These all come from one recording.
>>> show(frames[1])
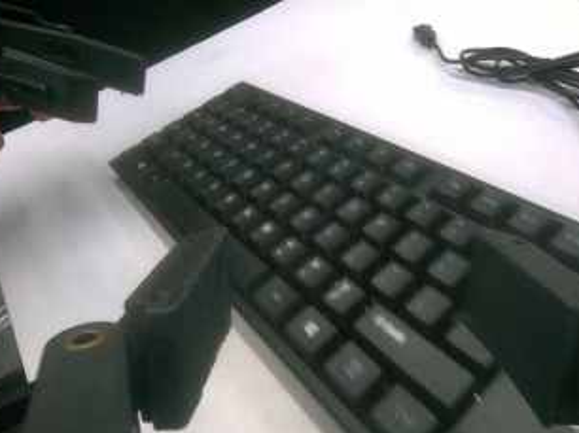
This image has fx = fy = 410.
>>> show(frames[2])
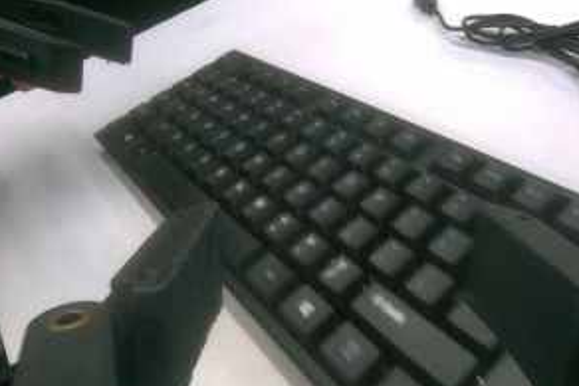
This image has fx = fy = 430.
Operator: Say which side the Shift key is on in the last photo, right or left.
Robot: right
